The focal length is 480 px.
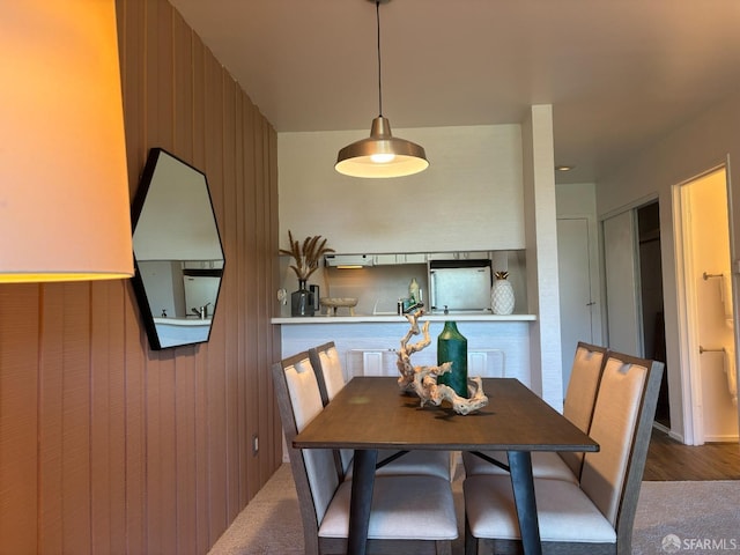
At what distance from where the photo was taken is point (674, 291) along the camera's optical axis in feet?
12.7

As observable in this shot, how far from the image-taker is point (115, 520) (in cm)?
155

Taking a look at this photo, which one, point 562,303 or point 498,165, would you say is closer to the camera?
point 498,165

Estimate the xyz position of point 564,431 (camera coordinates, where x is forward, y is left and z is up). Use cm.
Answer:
(145, -59, -47)

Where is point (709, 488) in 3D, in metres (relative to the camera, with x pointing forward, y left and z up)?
(2.87, -2.05, -1.27)

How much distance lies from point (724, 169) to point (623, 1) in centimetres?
183

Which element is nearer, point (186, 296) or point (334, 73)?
point (186, 296)

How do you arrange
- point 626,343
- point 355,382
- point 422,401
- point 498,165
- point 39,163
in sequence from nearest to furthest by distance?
point 39,163, point 422,401, point 355,382, point 498,165, point 626,343

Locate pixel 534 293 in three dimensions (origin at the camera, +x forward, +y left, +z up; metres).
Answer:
(3.31, -1.15, -0.11)

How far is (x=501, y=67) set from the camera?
270 cm

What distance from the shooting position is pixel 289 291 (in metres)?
3.86

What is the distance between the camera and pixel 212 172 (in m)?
2.41

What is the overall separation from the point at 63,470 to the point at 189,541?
3.08ft

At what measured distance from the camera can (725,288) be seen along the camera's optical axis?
3.79 meters

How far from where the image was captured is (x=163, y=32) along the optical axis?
197cm

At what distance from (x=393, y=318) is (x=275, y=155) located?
5.11 feet

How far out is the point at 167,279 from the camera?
1879 millimetres

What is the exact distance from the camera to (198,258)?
2150 mm

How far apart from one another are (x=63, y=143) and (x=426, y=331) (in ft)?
5.06

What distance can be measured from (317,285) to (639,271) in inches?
124

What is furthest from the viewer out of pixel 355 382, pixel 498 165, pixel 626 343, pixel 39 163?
pixel 626 343

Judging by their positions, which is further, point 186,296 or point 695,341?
point 695,341

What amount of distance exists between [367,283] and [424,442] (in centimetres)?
291
